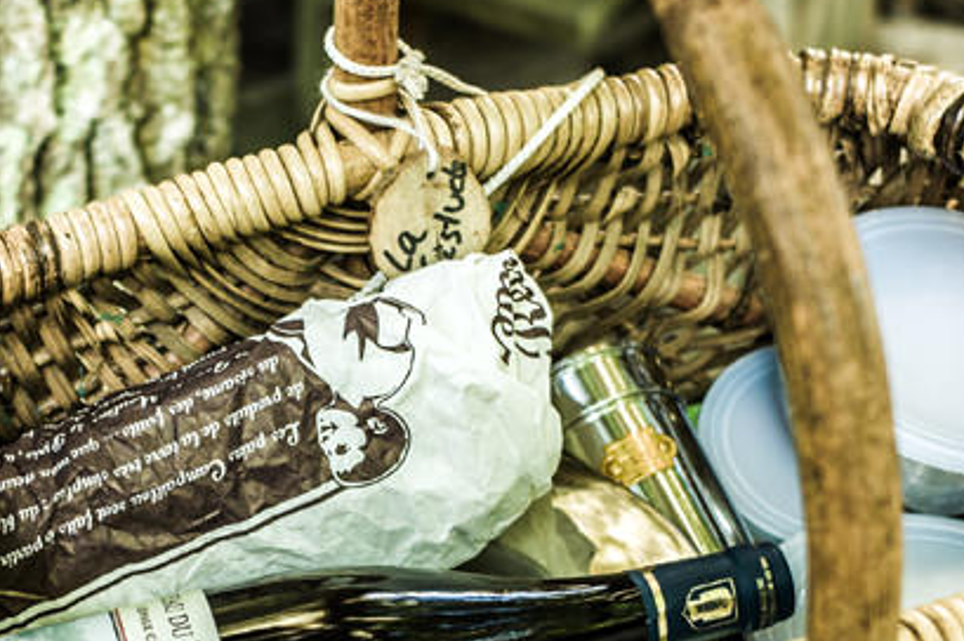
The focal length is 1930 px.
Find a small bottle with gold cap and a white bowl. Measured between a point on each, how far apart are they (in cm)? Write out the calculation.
Small bottle with gold cap: pixel (642, 439), depth ≈ 70.0 cm
White bowl: pixel (918, 569), depth ≈ 66.0 cm
Gap in the image plane ≈ 10.3 cm
Depth gap = 70.0 − 66.0 = 4.0 cm
Total distance = √(gap in the image plane² + depth gap²) = √(10.3² + 4.0²) = 11.0 cm
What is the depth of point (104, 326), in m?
0.679
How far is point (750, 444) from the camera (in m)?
0.727
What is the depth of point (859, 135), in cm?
75.0
